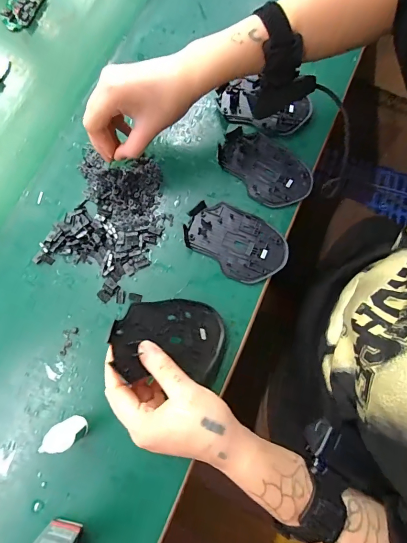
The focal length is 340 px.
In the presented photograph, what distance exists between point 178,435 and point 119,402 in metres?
0.055

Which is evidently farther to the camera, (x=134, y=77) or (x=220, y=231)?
(x=220, y=231)

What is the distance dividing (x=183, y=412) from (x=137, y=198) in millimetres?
232

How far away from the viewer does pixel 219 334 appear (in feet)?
1.149

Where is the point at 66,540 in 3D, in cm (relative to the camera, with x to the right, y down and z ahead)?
(-11.5, 22.5, 30.3)

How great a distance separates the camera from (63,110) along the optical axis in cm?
42.0

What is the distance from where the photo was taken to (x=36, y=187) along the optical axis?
399 mm

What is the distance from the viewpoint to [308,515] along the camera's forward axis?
30.0 cm

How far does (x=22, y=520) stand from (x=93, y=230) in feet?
0.924

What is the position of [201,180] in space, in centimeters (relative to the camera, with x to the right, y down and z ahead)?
(-0.3, -11.0, 40.3)

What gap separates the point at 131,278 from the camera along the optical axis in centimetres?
37.5

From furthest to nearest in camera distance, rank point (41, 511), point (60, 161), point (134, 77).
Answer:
point (60, 161)
point (41, 511)
point (134, 77)

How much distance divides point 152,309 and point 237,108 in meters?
0.273

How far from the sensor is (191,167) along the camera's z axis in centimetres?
40.6

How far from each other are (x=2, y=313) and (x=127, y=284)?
0.443ft

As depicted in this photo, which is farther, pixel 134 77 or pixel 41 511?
pixel 41 511

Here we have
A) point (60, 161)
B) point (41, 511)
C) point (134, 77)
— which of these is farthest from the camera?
point (60, 161)

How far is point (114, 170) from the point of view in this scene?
396 mm

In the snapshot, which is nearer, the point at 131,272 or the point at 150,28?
the point at 131,272

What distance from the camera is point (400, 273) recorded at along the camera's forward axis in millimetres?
362

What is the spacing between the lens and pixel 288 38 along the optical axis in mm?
301

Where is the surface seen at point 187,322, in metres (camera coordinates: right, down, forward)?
(-0.015, 0.049, 0.339)

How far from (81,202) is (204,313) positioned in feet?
0.632
